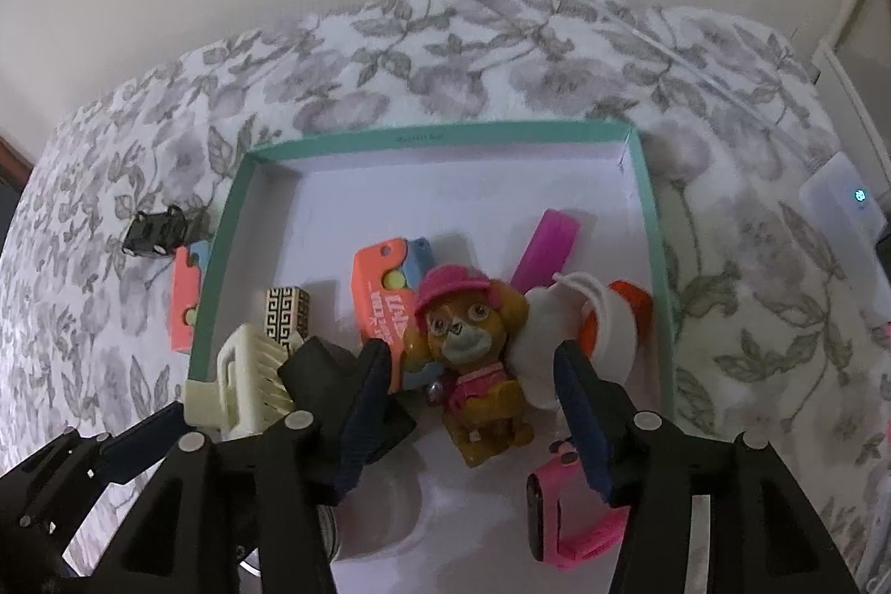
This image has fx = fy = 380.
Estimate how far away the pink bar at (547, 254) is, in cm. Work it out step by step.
Real size ≈ 2.0 cm
Opposite edges: (527, 245), (565, 263)
Size in pixels = √((565 - 527)² + (263 - 245)²) = 42 px
Distance from the camera = focal length × real size / size in pixels = 380 × 2.0 / 42 = 18.1 cm
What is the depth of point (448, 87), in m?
0.242
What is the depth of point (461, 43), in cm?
26.0
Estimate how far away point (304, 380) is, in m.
0.137
